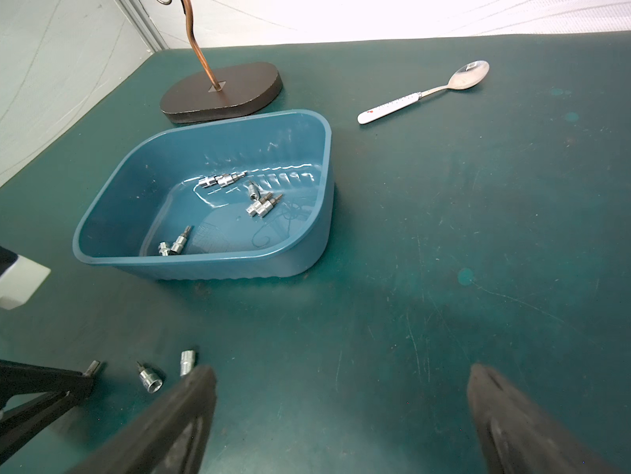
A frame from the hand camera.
I want the one farther from the camera, pixel column 501, row 92 or pixel column 579, row 335. pixel column 501, row 92
What's the camera depth reading for pixel column 439, row 375? Answer in centimeters. Don't use digits. nineteen centimetres
Can you tell how far pixel column 96, row 86 is from the camera? Answer in centimeters. Don't use digits. sixty-two centimetres
Pixel column 56, row 298 — depth? Answer in centimeters. Don't use digits. thirty-three centimetres
How far is pixel column 27, row 101 from me, looking through this camera? Answer in centimeters. Don't use digits. fifty-four centimetres
How far away from the viewer does pixel column 400, row 30 sit? Answer in centimeters. Don't use digits. forty-five centimetres
